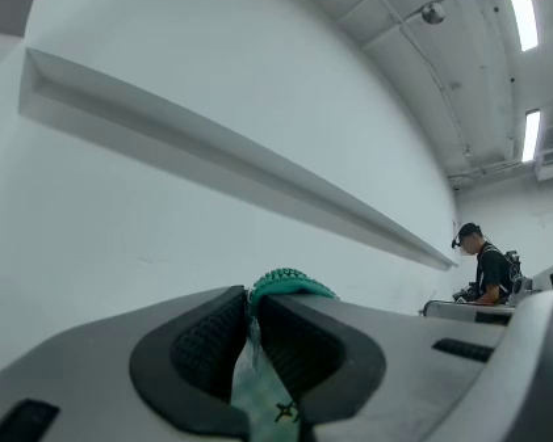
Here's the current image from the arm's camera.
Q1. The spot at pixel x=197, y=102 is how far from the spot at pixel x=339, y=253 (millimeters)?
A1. around 984mm

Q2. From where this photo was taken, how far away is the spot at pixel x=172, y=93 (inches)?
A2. around 17.3in

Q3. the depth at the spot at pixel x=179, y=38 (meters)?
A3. around 0.441m

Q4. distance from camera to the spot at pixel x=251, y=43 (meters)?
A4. around 0.627m

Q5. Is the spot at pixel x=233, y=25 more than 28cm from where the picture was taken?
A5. yes

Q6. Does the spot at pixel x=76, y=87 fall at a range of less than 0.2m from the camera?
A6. no

